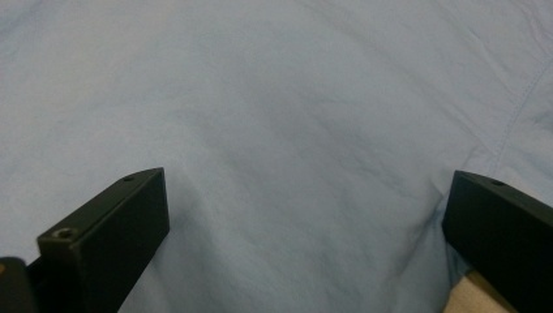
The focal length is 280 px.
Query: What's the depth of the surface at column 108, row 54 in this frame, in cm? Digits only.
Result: 16.5
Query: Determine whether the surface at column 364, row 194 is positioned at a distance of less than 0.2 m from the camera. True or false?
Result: True
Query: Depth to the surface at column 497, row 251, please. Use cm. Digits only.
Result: 7.6
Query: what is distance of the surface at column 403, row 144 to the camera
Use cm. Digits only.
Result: 12.3
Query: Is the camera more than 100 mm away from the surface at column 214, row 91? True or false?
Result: True
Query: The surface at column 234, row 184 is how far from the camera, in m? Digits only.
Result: 0.119
